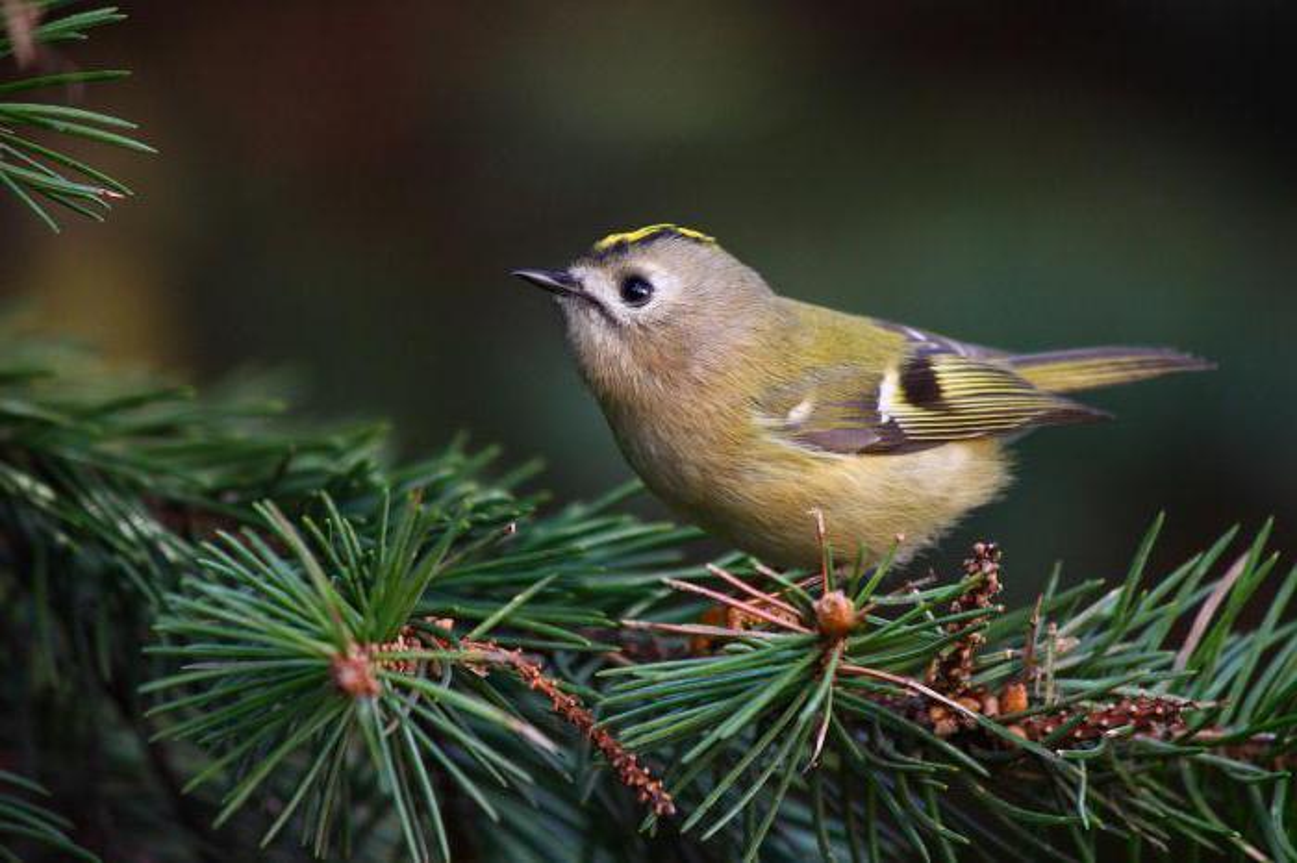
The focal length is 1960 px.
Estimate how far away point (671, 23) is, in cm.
31.4
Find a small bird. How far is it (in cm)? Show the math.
Pixel: (803, 402)
Opposite edges: (519, 275), (1203, 369)
Size in pixels = √((1203 − 519)² + (369 − 275)²) = 690 px
True size ≈ 8.7 cm
Depth = focal length × true size ÷ size in pixels = 1960 × 8.7 ÷ 690 = 24.7 cm
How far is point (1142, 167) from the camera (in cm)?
30.5
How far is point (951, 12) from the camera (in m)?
0.322
